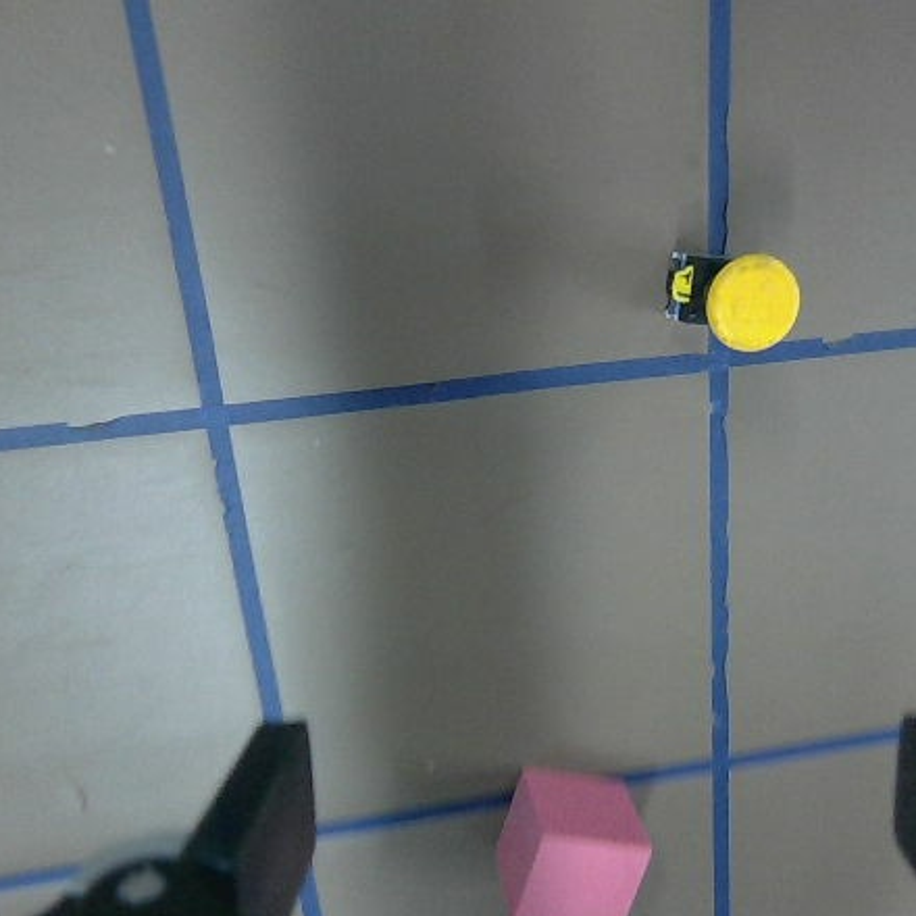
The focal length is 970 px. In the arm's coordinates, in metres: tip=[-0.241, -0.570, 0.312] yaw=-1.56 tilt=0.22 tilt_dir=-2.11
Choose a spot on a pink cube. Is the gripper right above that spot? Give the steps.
Pink cube: at (573, 844)
Going straight down, the gripper lands at: (446, 374)
Error right in the image: about 0.049 m
Error up in the image: about -0.227 m
Image right, in the arm's axes = (cos(yaw), sin(yaw)) = (cos(-1.56), sin(-1.56)) = (0.011, -1.000)
Image up, in the arm's axes = (-sin(yaw), cos(yaw)) = (1.000, 0.011)
Move = error right * image right + error up * image up = 0.049 * (0.011, -1.000) + (-0.227) * (1.000, 0.011) = (-0.226, -0.051) m
Goal = tip + move = (-0.241, -0.570) + (-0.226, -0.051) = (-0.467, -0.621) m
Distance to move = sqrt((-0.226)^2 + (-0.051)^2) = 0.232 m
Lined up (within 0.02 m)? 0.232 >= 0.02, so no
